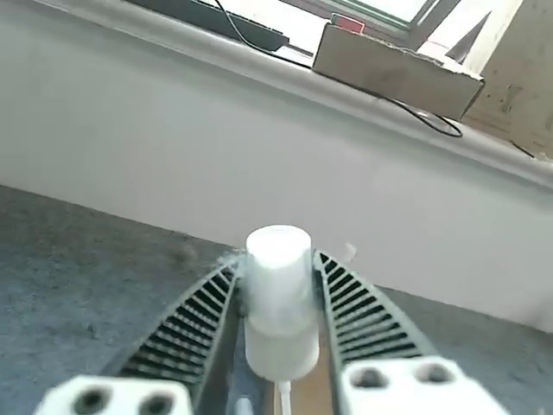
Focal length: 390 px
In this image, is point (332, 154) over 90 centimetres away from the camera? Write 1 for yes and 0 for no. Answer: 0
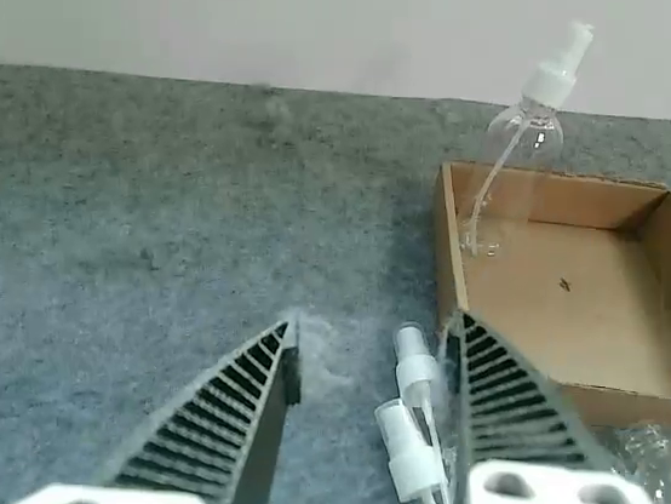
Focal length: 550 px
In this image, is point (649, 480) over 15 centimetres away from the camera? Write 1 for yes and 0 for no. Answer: 1
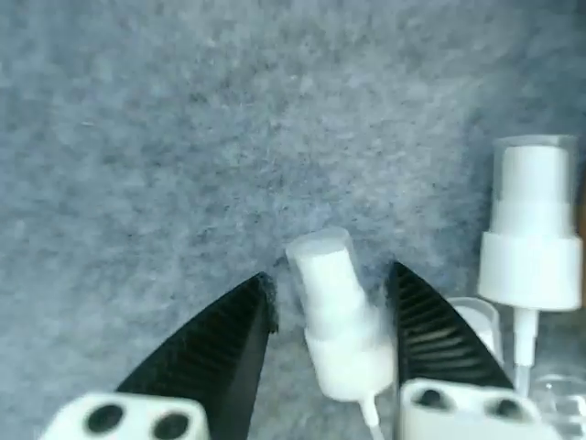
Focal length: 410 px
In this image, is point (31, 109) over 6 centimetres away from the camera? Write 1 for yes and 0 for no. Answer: 1
